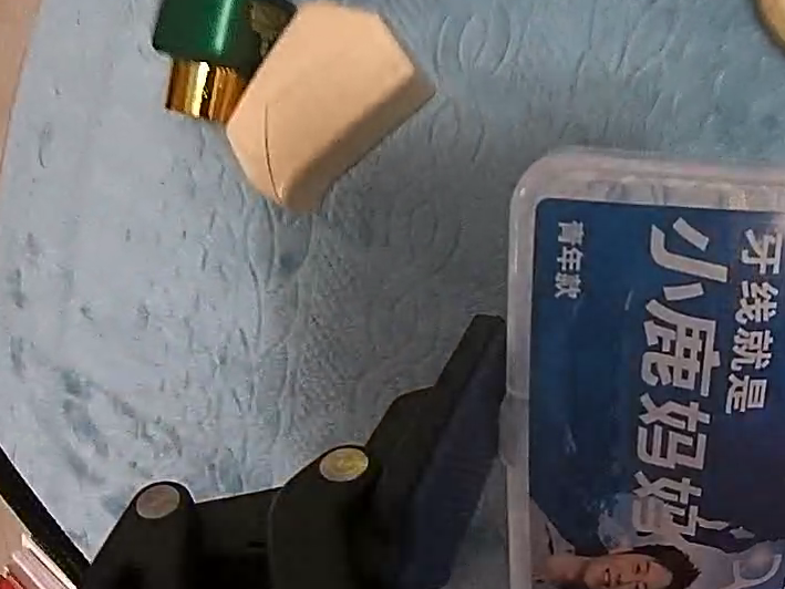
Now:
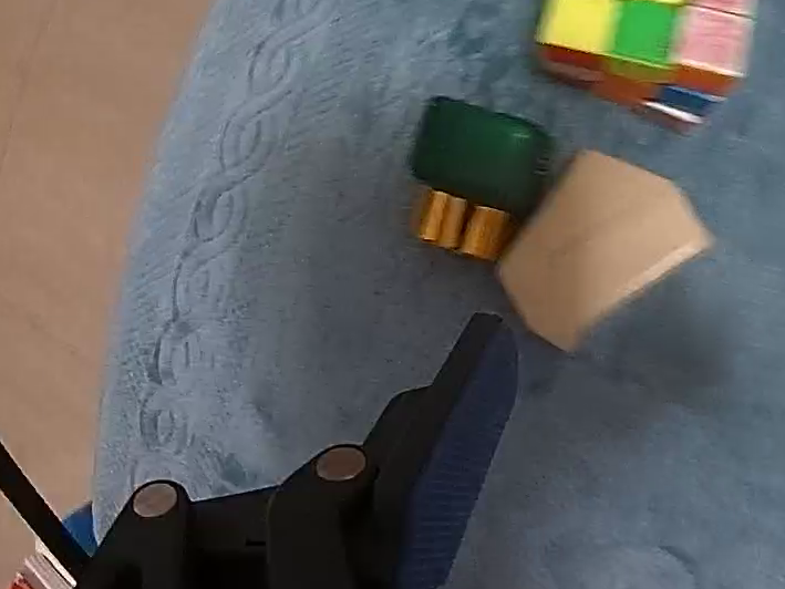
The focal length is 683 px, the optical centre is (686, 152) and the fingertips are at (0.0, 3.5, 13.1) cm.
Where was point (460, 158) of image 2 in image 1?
[185, 22]
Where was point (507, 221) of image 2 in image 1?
[237, 81]
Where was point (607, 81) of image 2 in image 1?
out of view
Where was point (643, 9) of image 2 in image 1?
out of view
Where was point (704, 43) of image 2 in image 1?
out of view
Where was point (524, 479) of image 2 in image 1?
[288, 365]
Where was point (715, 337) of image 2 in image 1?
[467, 192]
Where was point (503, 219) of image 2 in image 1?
[233, 80]
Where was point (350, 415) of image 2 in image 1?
[149, 313]
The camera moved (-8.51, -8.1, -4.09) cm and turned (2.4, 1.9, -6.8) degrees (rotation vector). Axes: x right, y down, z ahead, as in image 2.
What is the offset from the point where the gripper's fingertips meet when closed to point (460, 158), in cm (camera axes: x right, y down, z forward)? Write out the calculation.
Match in image 1: (185, 22)
Lens distortion: too large to triangulate
Depth ≈ 18.8 cm
Right of the camera ≈ -6.5 cm
Down from the camera ≈ 0.2 cm
Offset = (right, down, depth) − fingertips = (-6.5, 0.2, 18.8) − (0.0, 3.5, 13.1) = (-6.5, -3.3, 5.7) cm
Between the fingers? no
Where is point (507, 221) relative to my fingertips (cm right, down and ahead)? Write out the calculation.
Match in image 1: (237, 81)
Lens distortion: too large to triangulate
Depth ≈ 19.9 cm
Right of the camera = (x − centre x) × depth ÷ focal length = (507 − 686) × 19.9 ÷ 683 = -5.2 cm
Down from the camera = (y − centre y) × depth ÷ focal length = (221 − 152) × 19.9 ÷ 683 = 2.0 cm
Offset = (right, down, depth) − fingertips = (-5.2, 2.0, 19.9) − (0.0, 3.5, 13.1) = (-5.2, -1.5, 6.8) cm
Between the fingers? no
